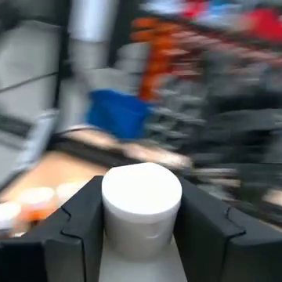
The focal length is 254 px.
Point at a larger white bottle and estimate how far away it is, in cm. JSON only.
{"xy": [142, 205], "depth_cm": 8.1}
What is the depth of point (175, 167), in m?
0.672
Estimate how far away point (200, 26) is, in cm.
202.7
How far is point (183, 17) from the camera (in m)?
2.149
